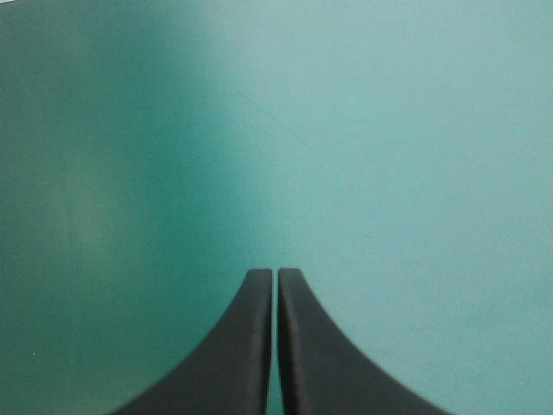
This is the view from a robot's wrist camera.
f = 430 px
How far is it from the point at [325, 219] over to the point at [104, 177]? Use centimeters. roughly 21.3 cm
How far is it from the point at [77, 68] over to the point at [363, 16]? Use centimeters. roughly 32.2 cm
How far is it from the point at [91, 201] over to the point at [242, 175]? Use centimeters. roughly 14.2 cm
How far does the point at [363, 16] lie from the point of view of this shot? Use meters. roughly 0.482 m
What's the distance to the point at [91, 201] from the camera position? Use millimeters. roughly 400 mm
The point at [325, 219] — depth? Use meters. roughly 0.374 m
